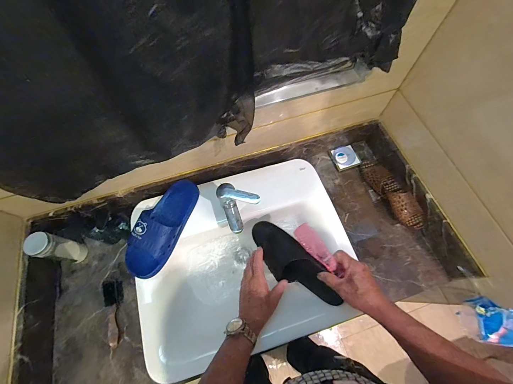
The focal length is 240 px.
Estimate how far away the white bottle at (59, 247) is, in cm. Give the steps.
Edge pixels: (23, 242), (88, 251)
True size across the line of sight ~ 17.6 cm
Apparent size = sqrt((88 - 23)**2 + (251 - 242)**2) = 66 px
Depth = focal length * true size / apparent size = 240 * 17.6 / 66 = 64.0 cm
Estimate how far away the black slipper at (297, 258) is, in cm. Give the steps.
Edge pixels: (253, 226), (338, 305)
True size across the line of sight ~ 29.3 cm
Apparent size = sqrt((338 - 253)**2 + (305 - 226)**2) = 116 px
Depth = focal length * true size / apparent size = 240 * 29.3 / 116 = 60.6 cm
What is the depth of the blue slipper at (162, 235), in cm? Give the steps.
Edge pixels: (183, 179), (135, 277)
True size across the line of sight ~ 27.7 cm
Apparent size = sqrt((183 - 135)**2 + (277 - 179)**2) = 109 px
Depth = focal length * true size / apparent size = 240 * 27.7 / 109 = 61.0 cm
